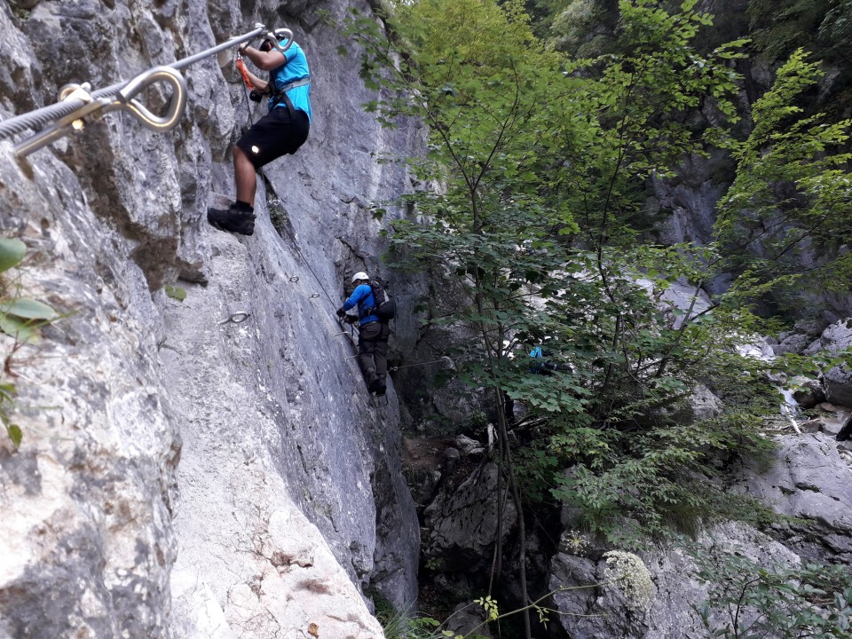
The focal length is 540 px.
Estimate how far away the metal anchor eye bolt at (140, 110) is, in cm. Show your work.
Endpoints: (116, 96), (186, 96)
Real span ≈ 20.8 cm
Span in pixels = 186 - 116 = 70 px
Depth = focal length * real span / span in pixels = 540 * 20.8 / 70 = 160.5 cm
